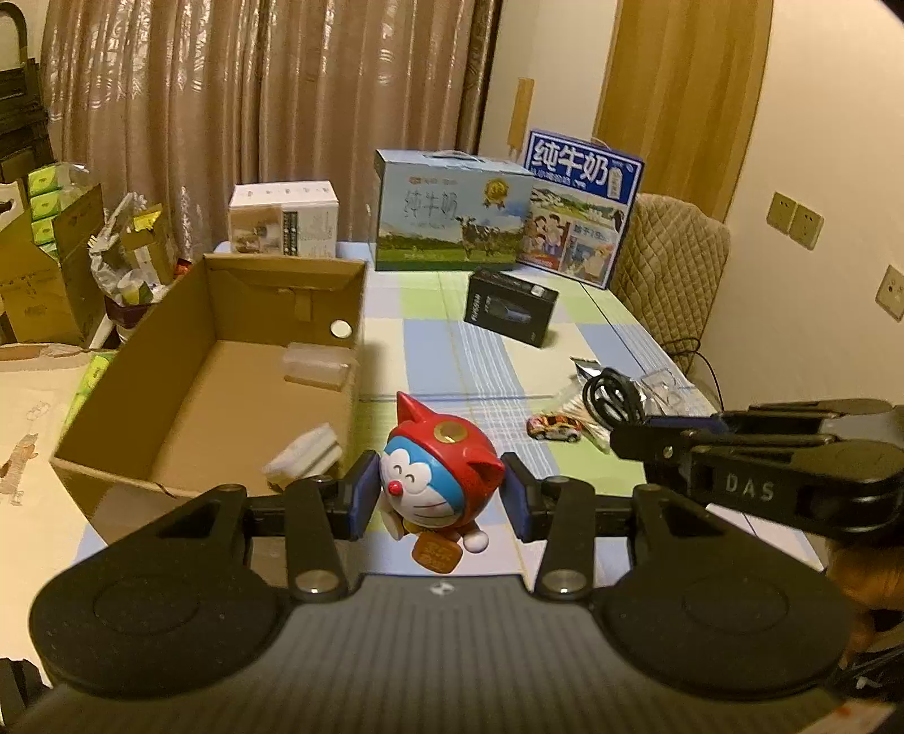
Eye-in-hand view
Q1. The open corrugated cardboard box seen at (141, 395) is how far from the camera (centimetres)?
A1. 31.7 cm.

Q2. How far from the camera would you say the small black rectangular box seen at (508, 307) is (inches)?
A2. 23.3 in.

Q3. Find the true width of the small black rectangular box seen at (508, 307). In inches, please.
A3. 3.4 in.

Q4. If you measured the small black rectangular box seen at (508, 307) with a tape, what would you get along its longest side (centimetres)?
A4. 12.6 cm.

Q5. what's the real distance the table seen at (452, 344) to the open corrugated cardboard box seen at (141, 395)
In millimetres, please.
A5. 399 mm.

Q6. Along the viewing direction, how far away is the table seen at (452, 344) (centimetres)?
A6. 58.3 cm.

